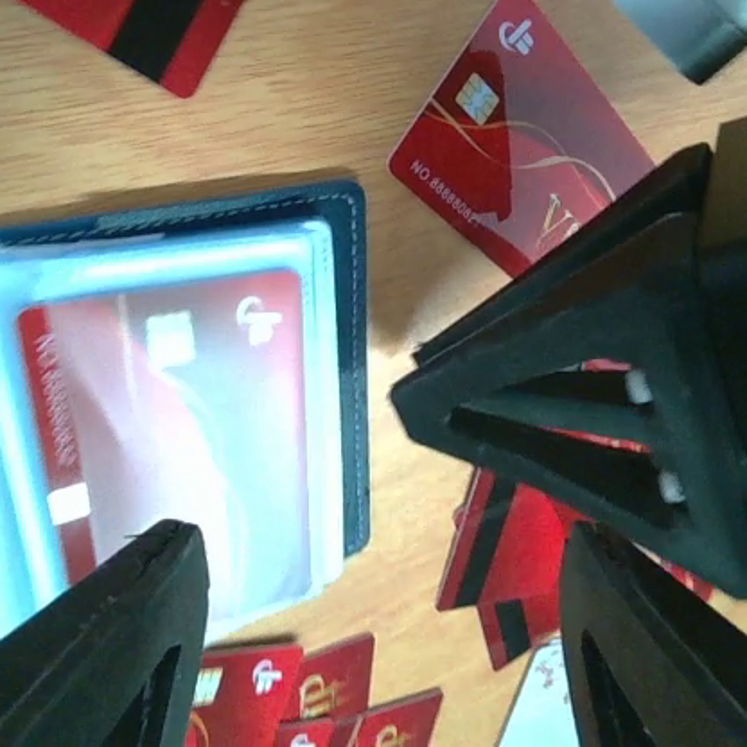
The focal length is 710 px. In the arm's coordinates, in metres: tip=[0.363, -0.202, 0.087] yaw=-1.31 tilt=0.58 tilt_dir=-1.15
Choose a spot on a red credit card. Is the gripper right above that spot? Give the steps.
Red credit card: at (334, 679)
Going straight down, the gripper lands at: (220, 383)
Error right in the image ≈ 0.031 m
Error up in the image ≈ -0.115 m
Image right, in the arm's axes = (cos(yaw), sin(yaw)) = (cos(-1.31), sin(-1.31)) = (0.258, -0.966)
Image up, in the arm's axes = (-sin(yaw), cos(yaw)) = (0.966, 0.258)
Move = error right · image right + error up · image up = 0.031 · (0.258, -0.966) + (-0.115) · (0.966, 0.258) = (-0.103, -0.060) m
Target = tip + move = (0.363, -0.202) + (-0.103, -0.060) = (0.260, -0.262) m
Length of the move = √((-0.103)² + (-0.060)²) = 0.119 m
Lined up (within 0.02 m)? 0.119 ≥ 0.02, so no
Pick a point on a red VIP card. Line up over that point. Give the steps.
Red VIP card: at (518, 153)
Going straight down, the gripper lands at: (220, 383)
Error right in the image ≈ 0.085 m
Error up in the image ≈ 0.039 m
Image right, in the arm's axes = (cos(yaw), sin(yaw)) = (cos(-1.31), sin(-1.31)) = (0.258, -0.966)
Image up, in the arm's axes = (-sin(yaw), cos(yaw)) = (0.966, 0.258)
Move = error right · image right + error up · image up = 0.085 · (0.258, -0.966) + 0.039 · (0.966, 0.258) = (0.060, -0.072) m
Target = tip + move = (0.363, -0.202) + (0.060, -0.072) = (0.423, -0.274) m
Length of the move = √(0.060² + (-0.072)²) = 0.094 m
Lined up before the move (within 0.02 m)? 0.094 ≥ 0.02, so no
